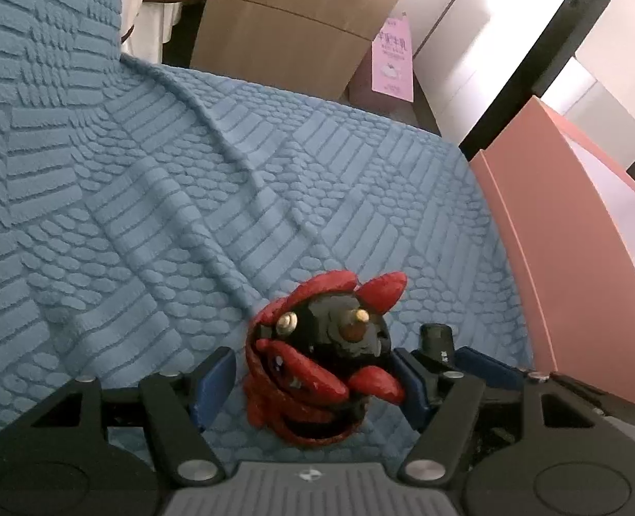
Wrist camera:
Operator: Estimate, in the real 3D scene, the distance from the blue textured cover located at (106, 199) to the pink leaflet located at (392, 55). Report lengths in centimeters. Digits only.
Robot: 110.0
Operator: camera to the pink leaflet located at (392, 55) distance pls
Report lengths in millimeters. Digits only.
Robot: 1068
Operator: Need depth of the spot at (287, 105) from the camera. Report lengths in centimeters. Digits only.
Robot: 32.8
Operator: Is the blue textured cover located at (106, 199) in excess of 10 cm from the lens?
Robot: Yes
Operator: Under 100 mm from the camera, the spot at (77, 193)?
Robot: No
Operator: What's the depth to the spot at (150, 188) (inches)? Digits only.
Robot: 9.0
